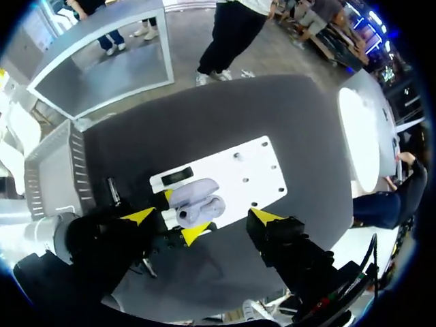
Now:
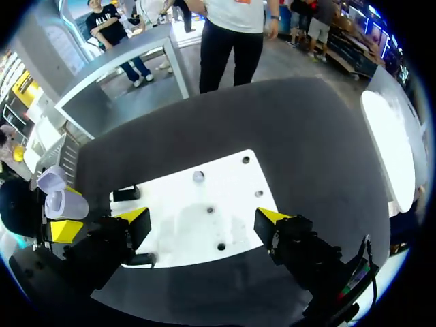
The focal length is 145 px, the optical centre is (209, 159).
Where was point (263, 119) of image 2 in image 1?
[272, 112]
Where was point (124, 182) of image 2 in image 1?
[163, 166]
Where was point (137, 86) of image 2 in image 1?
[111, 54]
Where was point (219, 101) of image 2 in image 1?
[239, 92]
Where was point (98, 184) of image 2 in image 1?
[126, 171]
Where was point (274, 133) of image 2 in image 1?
[280, 125]
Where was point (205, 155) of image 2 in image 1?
[236, 139]
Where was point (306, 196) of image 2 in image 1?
[299, 169]
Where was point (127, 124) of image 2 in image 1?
[148, 105]
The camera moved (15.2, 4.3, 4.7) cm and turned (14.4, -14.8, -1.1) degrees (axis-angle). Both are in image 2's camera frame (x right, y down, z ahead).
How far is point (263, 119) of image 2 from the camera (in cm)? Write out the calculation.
Same point in image 1: (272, 112)
Lens distortion: too large to triangulate
Depth by eye ≈ 27.1 cm
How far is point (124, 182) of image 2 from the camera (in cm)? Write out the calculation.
Same point in image 1: (163, 166)
Lens distortion: too large to triangulate
Depth by eye ≈ 25.6 cm
